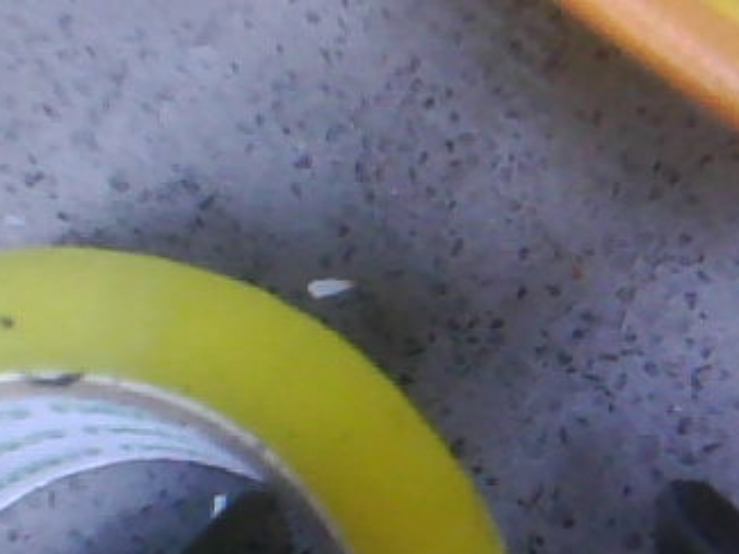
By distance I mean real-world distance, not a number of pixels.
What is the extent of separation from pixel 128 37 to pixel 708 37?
10.4 cm

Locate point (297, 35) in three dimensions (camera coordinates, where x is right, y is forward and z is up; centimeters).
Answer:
(-1.2, 18.6, 3.9)

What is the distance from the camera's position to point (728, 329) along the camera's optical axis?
166 millimetres

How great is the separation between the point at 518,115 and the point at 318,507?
90mm

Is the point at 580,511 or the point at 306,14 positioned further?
the point at 306,14

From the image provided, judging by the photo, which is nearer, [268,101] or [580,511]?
[580,511]

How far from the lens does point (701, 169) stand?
0.174 m

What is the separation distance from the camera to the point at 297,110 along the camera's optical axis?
0.596 feet

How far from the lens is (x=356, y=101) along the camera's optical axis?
18.1cm

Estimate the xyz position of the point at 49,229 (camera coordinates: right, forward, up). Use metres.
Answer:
(-0.049, 0.179, 0.007)

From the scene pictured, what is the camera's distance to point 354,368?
0.373 feet

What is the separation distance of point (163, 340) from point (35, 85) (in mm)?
88

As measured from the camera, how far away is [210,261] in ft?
0.575

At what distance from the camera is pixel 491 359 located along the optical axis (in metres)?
0.167

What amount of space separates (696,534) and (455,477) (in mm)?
24

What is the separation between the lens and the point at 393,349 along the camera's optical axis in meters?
0.169

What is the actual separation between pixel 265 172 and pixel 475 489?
0.195 ft

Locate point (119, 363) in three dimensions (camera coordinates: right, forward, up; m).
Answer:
(-0.024, 0.114, -0.009)

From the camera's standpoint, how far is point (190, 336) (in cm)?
11.4

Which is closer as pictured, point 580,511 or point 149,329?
point 149,329

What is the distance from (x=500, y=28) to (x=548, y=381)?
0.059m

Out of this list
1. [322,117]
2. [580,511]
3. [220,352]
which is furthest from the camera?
[322,117]

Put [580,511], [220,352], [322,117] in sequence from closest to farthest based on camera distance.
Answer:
[220,352] → [580,511] → [322,117]
